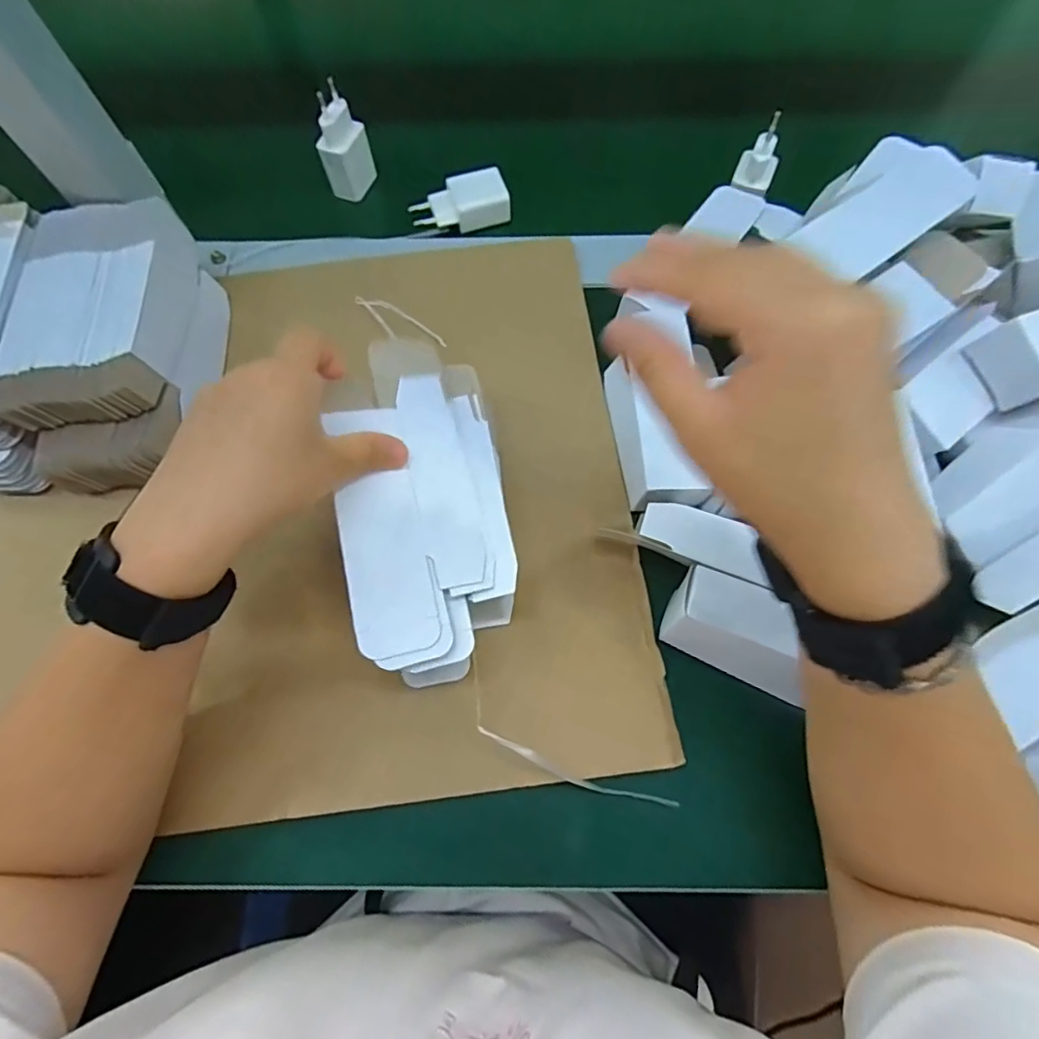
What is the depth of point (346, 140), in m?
0.434
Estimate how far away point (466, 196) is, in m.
0.444
